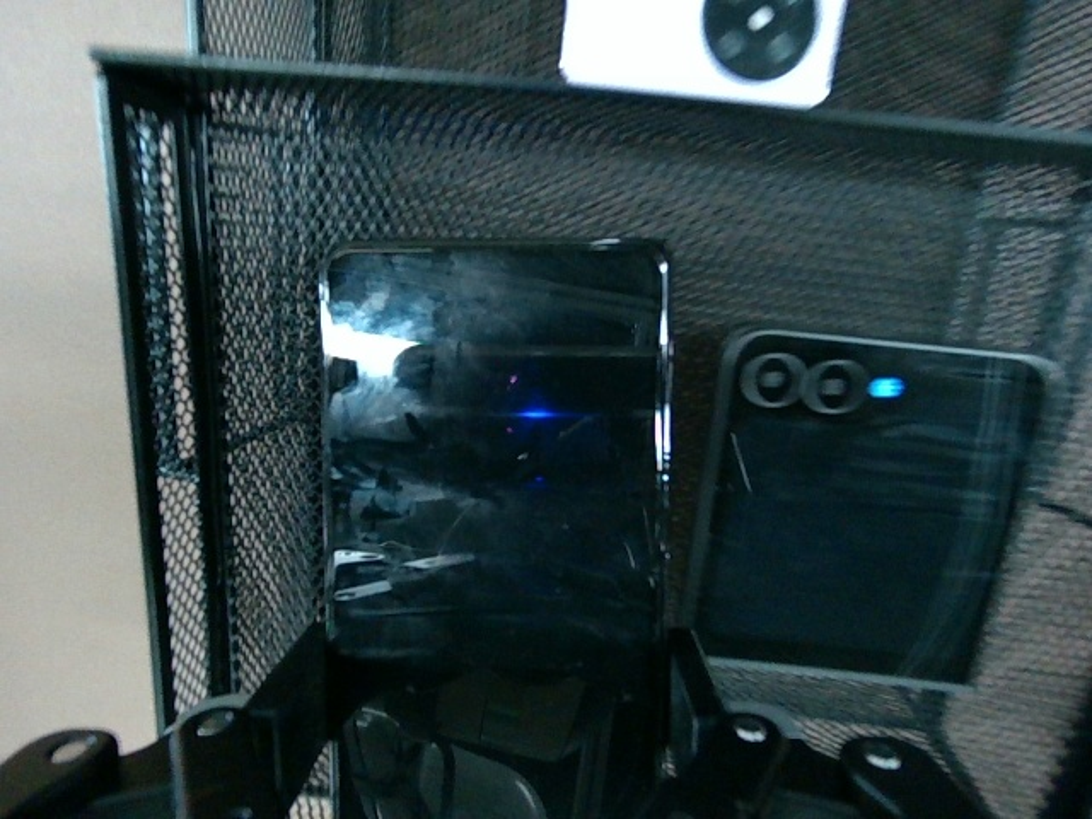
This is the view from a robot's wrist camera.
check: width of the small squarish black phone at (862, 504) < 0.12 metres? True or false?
True.
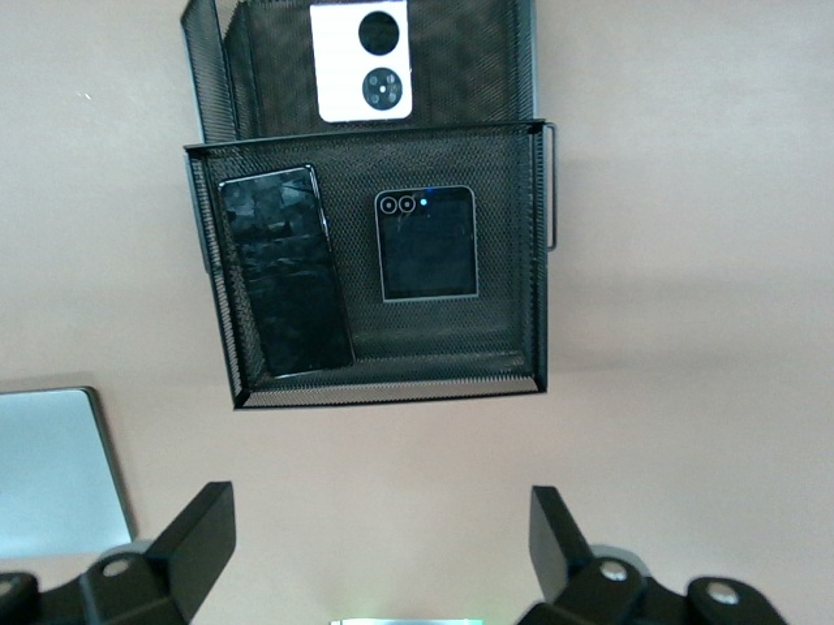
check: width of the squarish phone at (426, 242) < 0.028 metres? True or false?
False.
